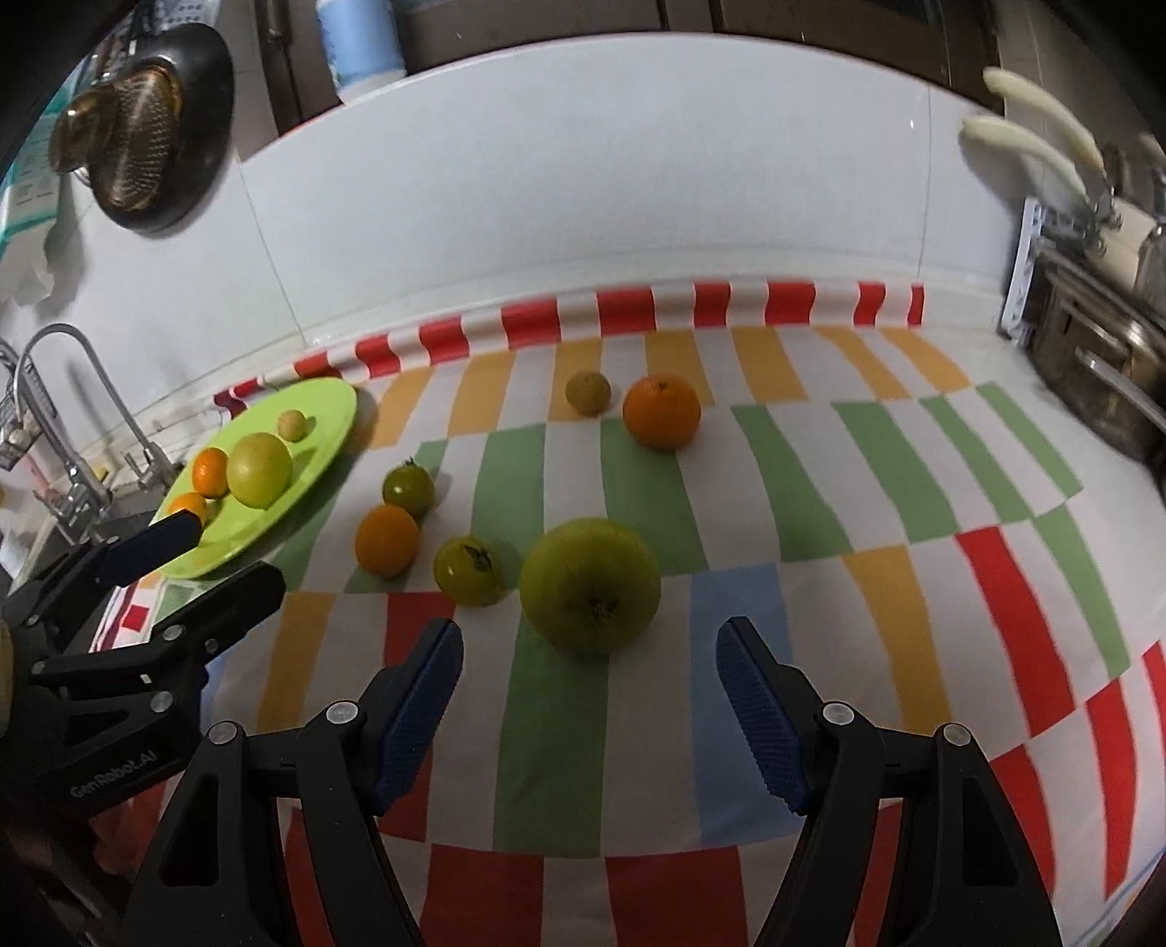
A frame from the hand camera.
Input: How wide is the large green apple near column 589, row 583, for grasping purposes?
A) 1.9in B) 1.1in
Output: A
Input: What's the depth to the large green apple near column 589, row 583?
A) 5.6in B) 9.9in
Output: A
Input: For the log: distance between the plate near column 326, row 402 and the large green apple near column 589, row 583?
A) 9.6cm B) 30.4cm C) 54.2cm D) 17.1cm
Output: B
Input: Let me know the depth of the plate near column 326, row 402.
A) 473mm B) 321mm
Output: B
